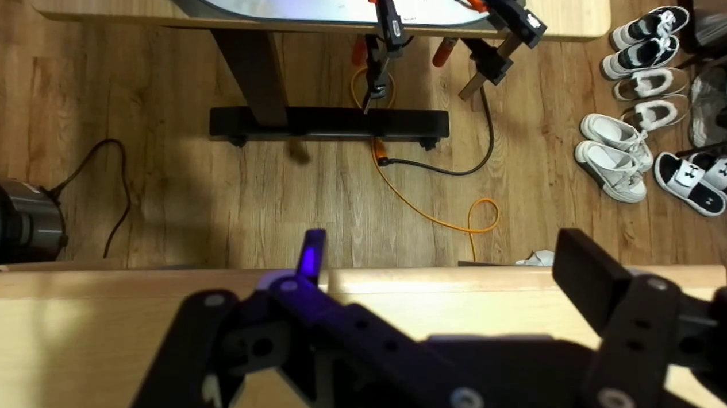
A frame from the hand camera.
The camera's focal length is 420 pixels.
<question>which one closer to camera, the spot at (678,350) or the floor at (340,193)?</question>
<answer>the spot at (678,350)</answer>
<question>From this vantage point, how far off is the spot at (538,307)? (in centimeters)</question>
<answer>47.9 cm</answer>
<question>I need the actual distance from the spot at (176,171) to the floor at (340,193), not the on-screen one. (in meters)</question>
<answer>0.476 m</answer>
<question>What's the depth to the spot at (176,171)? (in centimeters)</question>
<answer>121.6 cm</answer>
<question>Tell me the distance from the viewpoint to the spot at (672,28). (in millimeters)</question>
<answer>1284 mm</answer>
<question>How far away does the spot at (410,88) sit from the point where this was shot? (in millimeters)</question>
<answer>1313 mm</answer>
